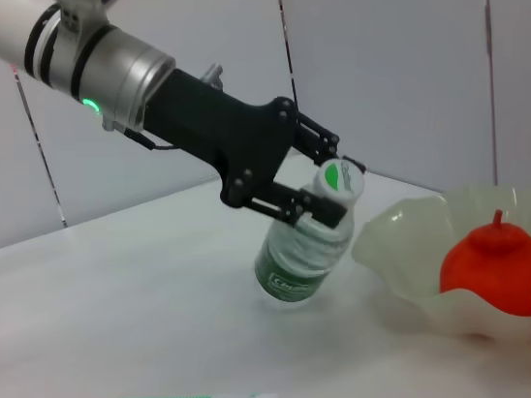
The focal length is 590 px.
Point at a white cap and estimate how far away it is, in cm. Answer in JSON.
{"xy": [339, 179], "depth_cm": 40.4}
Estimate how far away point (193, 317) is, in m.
0.546
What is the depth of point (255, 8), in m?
0.897
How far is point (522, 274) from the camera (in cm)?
41.4
